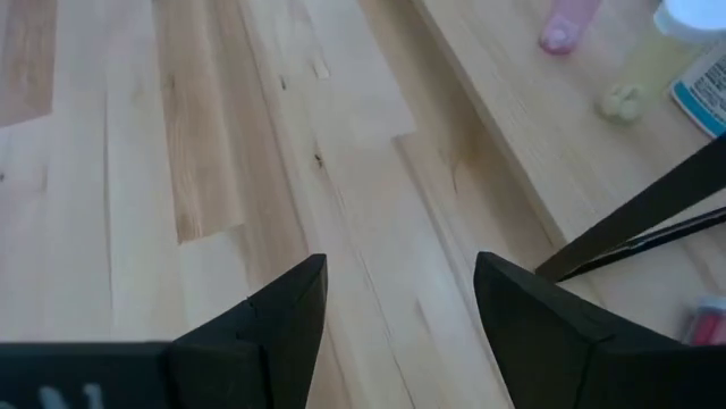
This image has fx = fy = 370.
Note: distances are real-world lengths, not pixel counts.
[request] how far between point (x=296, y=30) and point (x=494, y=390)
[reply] That's roughly 12 inches.
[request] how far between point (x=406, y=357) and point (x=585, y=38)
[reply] That's roughly 9 inches.
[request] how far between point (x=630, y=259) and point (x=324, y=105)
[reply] That's roughly 9 inches.
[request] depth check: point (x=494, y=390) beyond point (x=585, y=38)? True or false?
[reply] false
